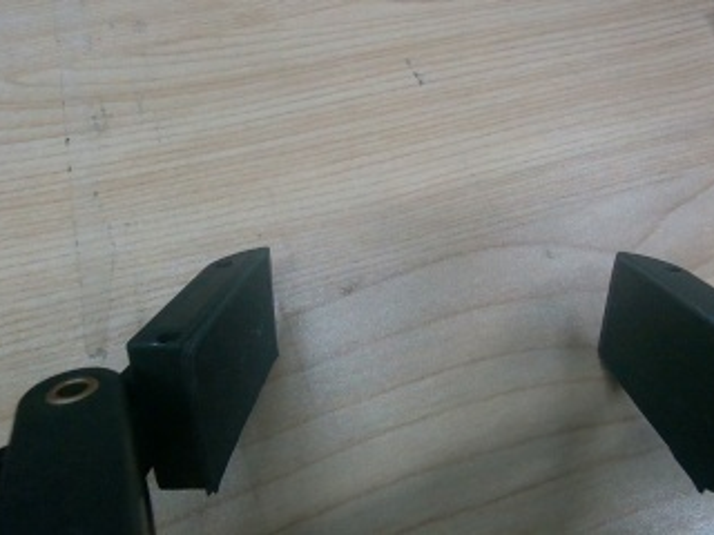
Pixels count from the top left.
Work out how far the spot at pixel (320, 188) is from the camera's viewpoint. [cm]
12.5
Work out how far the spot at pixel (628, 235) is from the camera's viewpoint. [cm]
11.4
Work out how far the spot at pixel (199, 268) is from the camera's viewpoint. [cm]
11.6
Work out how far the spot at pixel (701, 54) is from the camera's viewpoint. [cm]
14.2
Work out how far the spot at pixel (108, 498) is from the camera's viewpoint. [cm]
4.7
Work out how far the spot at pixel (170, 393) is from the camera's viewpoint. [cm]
6.4
